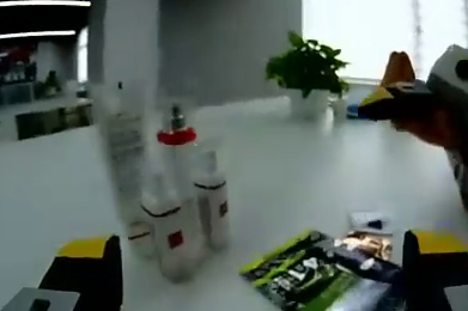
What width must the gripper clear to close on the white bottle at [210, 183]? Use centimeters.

Around 3.0 cm

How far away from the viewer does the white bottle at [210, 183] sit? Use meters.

Around 0.241 m

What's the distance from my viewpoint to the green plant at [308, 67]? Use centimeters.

Around 101.4 cm

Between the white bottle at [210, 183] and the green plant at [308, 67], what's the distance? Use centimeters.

Around 86.2 cm

